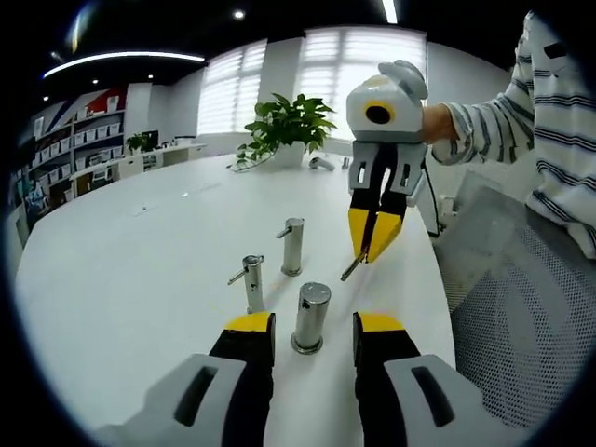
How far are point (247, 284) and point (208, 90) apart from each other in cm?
447.1

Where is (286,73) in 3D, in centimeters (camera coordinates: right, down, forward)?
(-36.2, -228.9, 225.1)

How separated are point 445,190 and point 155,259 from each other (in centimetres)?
259.6

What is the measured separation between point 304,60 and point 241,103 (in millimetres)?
1318

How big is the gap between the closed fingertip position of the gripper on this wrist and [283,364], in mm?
54

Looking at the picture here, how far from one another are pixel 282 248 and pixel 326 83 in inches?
107.19

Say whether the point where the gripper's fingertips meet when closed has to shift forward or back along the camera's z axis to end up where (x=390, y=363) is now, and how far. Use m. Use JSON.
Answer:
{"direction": "back", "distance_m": 0.061}

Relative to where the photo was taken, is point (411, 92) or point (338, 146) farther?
point (338, 146)

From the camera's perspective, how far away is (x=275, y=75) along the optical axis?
232.0 cm

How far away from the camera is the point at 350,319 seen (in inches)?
6.85

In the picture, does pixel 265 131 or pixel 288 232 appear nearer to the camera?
pixel 288 232

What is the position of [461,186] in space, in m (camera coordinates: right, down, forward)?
(1.627, -0.442, 1.645)

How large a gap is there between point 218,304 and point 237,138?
344.8cm

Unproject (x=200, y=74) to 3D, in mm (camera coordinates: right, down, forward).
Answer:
(-2430, -3370, 2852)

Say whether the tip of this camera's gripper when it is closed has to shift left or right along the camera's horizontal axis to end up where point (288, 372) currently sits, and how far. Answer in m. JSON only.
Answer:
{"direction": "left", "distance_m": 0.021}

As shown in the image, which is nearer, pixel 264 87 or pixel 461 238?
pixel 461 238

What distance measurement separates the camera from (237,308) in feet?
0.556

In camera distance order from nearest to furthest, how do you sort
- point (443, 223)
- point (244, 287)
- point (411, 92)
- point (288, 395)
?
1. point (288, 395)
2. point (411, 92)
3. point (244, 287)
4. point (443, 223)

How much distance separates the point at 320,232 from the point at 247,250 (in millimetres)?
129

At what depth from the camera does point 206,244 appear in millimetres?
258

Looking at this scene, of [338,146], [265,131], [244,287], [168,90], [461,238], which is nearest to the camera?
[244,287]

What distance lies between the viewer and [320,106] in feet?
2.550

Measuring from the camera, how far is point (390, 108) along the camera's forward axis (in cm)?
13.8

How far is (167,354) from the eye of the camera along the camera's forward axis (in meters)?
0.104

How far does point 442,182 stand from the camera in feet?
6.422

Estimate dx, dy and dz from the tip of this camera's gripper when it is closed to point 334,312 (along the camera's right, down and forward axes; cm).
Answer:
(2.0, 2.5, 6.6)

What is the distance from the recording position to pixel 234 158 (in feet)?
3.482
